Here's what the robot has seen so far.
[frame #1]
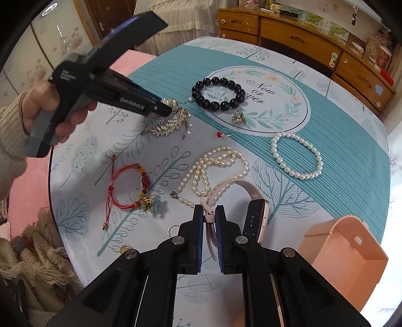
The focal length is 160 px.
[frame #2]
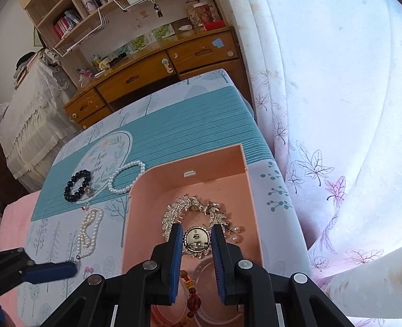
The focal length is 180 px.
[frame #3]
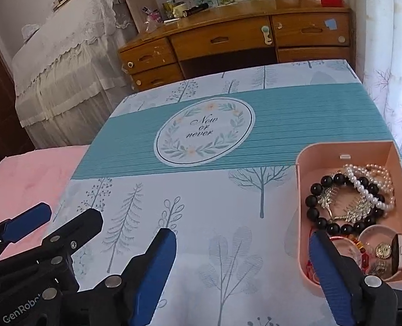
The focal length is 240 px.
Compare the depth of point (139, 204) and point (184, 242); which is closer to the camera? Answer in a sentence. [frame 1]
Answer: That would be point (184, 242).
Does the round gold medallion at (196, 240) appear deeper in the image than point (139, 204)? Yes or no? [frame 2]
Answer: no
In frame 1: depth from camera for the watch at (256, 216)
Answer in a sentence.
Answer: The camera is 4.3 inches from the watch at (256, 216).
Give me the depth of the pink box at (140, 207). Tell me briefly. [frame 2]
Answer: Depth: 7.7 inches.
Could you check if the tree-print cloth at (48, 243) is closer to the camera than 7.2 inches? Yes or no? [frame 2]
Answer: no
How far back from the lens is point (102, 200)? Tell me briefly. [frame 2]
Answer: 11.1 inches from the camera.
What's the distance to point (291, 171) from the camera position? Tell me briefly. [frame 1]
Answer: 6.4 inches, roughly.
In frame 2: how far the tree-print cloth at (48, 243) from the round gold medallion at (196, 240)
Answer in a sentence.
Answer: I get 15.0 inches.
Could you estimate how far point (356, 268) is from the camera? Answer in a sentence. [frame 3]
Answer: I'd say 2.8 inches.
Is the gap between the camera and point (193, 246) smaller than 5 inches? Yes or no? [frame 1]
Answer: yes
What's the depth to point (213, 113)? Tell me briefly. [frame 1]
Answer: About 8.6 inches.
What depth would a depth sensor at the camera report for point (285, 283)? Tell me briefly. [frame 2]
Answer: Roughly 2.6 inches.
